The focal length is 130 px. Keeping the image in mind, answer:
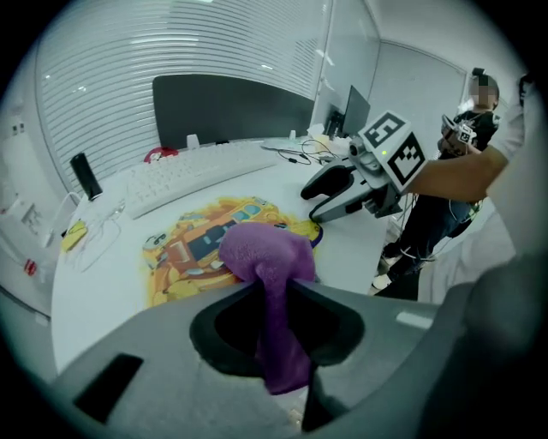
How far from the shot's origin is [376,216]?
0.204m

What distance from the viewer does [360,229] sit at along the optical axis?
0.696 ft

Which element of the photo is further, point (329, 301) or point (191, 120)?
point (191, 120)

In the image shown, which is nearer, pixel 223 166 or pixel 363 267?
pixel 363 267

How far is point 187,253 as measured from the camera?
0.135 meters

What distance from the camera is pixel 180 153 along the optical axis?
0.247 m

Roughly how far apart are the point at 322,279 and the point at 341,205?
3.99 inches

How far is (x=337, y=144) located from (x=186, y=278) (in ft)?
2.392

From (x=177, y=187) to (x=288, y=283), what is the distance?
22.6 centimetres

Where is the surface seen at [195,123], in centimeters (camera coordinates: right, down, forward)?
(-25.8, -30.7, 33.3)

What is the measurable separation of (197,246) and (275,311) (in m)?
0.117

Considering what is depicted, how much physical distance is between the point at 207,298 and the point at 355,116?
136.1 centimetres

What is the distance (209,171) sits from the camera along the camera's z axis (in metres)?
0.231

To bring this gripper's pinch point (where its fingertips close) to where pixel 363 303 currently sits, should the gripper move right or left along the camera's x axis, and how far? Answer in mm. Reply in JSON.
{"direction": "right", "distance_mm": 36}

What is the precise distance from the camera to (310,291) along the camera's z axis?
2.91 inches

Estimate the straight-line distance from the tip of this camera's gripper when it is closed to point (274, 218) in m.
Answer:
0.105

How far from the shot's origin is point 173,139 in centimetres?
31.3

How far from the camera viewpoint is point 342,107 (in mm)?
904

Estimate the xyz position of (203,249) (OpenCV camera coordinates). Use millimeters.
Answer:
(-86, 40, 143)

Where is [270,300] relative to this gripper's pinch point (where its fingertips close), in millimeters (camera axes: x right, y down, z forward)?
(-11, 13, -17)

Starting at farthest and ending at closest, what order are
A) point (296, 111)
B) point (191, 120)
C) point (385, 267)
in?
point (385, 267) → point (296, 111) → point (191, 120)

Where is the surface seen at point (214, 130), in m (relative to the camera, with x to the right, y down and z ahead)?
(-0.216, -0.313, 0.393)

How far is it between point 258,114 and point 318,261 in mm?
595

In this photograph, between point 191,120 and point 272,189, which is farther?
point 191,120

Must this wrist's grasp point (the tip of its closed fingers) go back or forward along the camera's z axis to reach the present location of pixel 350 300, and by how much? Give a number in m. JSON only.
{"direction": "back", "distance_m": 0.055}

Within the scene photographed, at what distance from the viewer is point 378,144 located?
0.123 meters

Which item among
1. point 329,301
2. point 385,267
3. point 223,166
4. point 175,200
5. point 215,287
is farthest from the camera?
point 385,267
